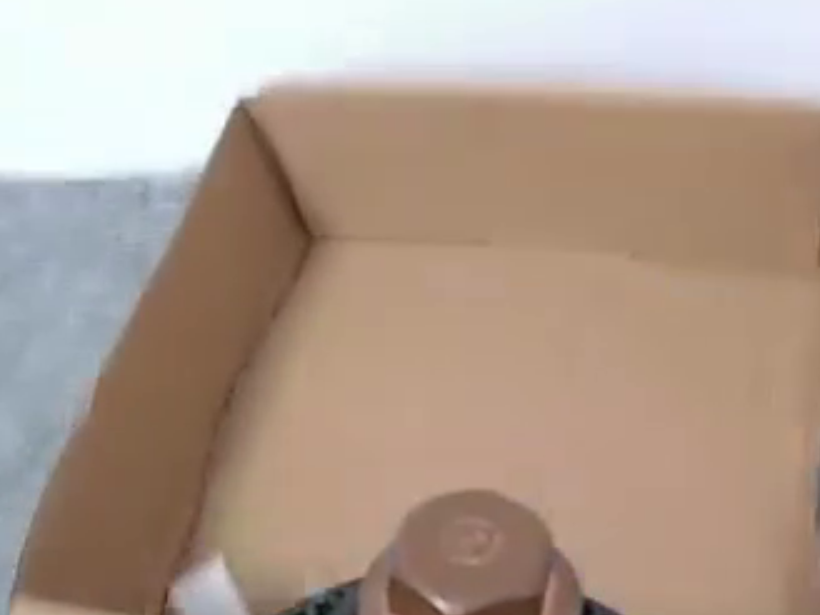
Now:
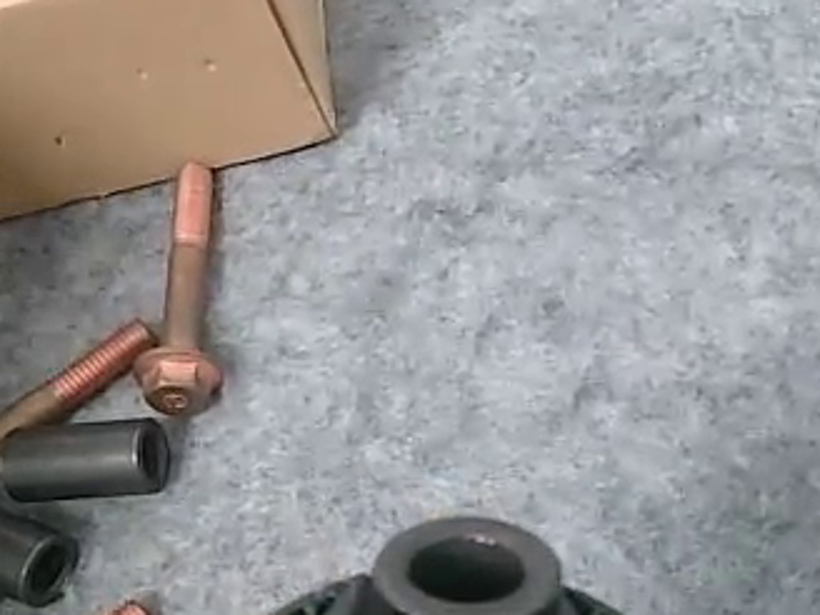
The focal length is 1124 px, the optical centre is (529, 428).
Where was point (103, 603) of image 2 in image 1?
out of view
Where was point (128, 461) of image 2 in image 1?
out of view
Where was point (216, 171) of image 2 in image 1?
out of view
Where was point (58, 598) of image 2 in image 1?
out of view
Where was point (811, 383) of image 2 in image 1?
out of view
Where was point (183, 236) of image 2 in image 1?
out of view
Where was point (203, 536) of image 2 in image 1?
out of view
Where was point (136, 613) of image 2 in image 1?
out of view
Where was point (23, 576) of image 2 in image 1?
out of view
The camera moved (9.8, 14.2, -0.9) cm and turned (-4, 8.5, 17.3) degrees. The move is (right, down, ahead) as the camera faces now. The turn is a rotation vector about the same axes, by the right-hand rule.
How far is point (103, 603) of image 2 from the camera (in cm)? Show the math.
Same point in image 1: out of view, so can't triangulate
Depth by eye: about 26.1 cm
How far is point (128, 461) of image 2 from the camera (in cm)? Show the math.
Same point in image 1: out of view, so can't triangulate
Depth by eye: about 25.8 cm
